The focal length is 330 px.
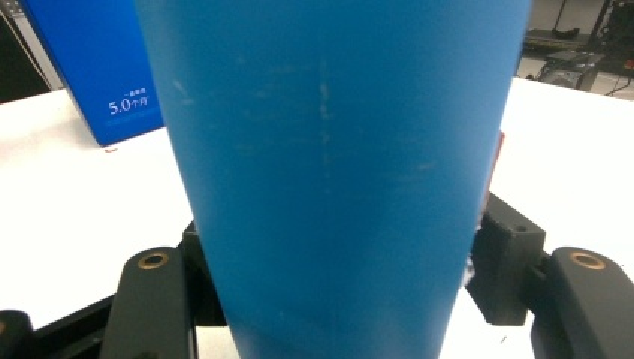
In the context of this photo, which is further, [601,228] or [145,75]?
[145,75]

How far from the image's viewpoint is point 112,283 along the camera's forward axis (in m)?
0.166

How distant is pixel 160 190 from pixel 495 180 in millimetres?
231

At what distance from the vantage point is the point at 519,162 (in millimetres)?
233

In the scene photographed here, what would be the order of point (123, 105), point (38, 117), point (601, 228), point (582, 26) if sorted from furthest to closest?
point (582, 26), point (38, 117), point (123, 105), point (601, 228)

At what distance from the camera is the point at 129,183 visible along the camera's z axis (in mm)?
239

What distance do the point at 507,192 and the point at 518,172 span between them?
2.6 cm

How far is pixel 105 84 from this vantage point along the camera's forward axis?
26.8cm

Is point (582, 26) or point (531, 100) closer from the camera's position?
point (531, 100)

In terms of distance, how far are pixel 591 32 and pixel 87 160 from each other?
2589 millimetres

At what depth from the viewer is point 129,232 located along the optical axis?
0.642 feet

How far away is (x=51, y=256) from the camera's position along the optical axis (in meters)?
0.184

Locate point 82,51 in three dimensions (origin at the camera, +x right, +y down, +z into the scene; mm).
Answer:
(-181, -99, 250)

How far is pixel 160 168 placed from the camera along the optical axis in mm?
253

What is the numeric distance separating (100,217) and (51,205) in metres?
0.046

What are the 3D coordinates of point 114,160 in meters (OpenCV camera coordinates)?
(-0.167, -0.015, 0.268)

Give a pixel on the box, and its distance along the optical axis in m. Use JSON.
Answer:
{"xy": [96, 62], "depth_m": 0.258}

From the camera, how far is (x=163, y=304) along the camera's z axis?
5.7 centimetres
